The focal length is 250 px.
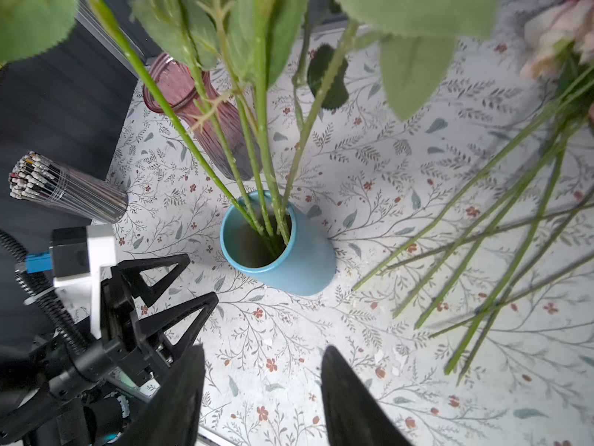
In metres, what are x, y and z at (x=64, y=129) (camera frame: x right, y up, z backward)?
(-0.570, 0.213, -0.538)

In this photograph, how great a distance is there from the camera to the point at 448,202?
389 mm

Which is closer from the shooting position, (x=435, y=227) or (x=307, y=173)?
(x=435, y=227)

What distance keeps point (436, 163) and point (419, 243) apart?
0.12m

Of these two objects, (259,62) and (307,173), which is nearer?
(259,62)

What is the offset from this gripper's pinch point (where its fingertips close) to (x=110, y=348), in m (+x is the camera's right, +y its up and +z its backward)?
(-0.149, -0.052, -0.103)

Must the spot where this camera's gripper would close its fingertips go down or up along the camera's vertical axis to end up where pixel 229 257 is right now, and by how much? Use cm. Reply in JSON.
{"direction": "up", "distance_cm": 2.1}

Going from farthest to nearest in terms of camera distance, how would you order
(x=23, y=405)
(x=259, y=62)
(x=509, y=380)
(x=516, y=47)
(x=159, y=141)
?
(x=159, y=141) → (x=516, y=47) → (x=509, y=380) → (x=23, y=405) → (x=259, y=62)

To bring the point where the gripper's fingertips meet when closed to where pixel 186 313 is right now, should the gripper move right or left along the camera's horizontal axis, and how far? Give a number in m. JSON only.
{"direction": "left", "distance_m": 0.098}

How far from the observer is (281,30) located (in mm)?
96

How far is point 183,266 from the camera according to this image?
31.5cm

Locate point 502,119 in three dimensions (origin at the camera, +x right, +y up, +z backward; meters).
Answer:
(0.290, 0.138, -0.398)

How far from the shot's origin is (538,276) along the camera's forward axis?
0.34 m

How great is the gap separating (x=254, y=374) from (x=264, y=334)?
0.185 ft

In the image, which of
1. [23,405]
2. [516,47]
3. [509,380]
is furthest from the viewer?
[516,47]

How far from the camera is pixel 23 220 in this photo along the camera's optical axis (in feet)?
1.57

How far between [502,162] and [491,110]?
7.8cm

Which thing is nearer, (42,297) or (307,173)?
(42,297)

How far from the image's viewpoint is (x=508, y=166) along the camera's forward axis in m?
0.38

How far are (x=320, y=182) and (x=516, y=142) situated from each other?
10.63 inches

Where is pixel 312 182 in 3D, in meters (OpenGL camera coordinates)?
(0.024, 0.067, -0.447)

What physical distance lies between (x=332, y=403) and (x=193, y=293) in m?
0.43

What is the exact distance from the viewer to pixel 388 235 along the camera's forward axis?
1.304 feet

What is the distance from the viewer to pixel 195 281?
457 mm

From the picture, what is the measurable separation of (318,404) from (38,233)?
68.3 centimetres

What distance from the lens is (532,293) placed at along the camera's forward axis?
343mm

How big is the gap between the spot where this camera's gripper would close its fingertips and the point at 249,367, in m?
0.35
